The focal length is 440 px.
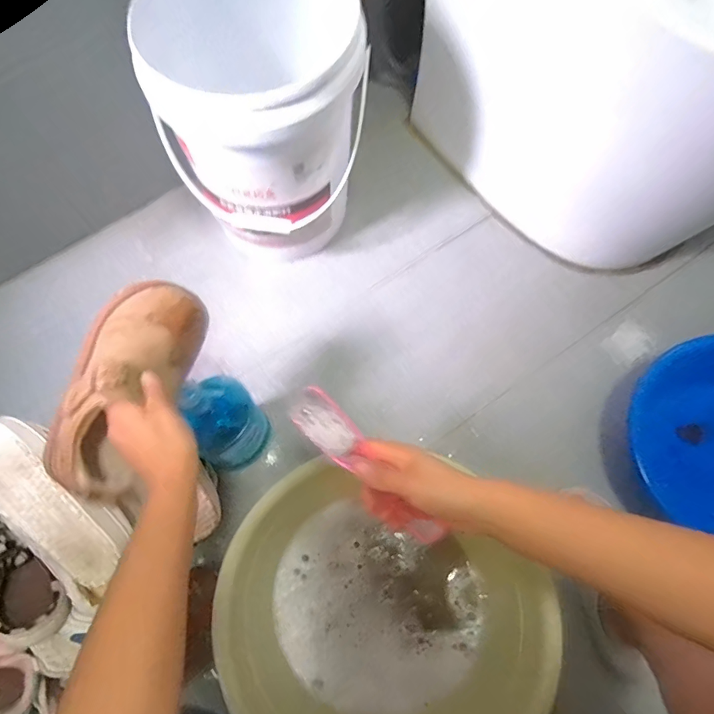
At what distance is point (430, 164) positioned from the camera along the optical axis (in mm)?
949

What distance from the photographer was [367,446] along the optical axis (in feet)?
1.341

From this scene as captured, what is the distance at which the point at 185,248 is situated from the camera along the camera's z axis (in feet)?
2.845

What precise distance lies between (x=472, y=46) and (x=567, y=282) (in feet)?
1.359

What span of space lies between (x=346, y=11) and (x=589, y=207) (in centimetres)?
49.8

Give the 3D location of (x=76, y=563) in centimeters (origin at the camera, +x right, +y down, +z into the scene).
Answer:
(-33.6, 24.8, 48.2)

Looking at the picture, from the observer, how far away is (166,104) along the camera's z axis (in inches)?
23.03

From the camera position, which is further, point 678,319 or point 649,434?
point 678,319

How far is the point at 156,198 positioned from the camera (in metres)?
0.921

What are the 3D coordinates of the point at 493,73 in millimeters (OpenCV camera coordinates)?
(212, -442, 758)

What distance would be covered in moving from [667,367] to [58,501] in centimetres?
90.8

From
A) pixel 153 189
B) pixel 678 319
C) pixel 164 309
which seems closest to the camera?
pixel 164 309

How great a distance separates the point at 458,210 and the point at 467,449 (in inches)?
18.45

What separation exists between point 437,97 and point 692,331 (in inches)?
32.68

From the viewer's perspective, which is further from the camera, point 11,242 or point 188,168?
point 11,242

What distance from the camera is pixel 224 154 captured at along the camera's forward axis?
2.060ft

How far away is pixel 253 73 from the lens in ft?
2.357

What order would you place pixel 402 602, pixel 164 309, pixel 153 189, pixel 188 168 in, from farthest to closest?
pixel 153 189 → pixel 188 168 → pixel 402 602 → pixel 164 309

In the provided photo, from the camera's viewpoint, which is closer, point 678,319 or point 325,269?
point 325,269

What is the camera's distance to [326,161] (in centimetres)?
68.6

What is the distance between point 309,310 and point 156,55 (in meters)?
0.445

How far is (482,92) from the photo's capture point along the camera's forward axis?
789 millimetres

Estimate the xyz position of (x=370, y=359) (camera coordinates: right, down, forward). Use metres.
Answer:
(0.021, 0.009, 0.781)
